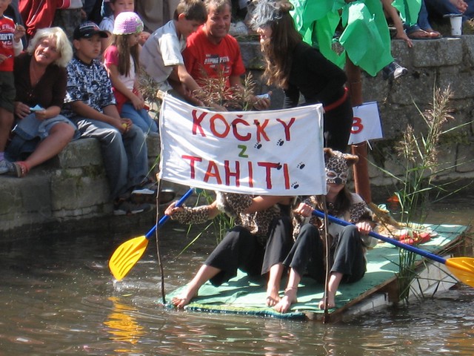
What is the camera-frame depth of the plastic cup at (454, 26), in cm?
2139.7
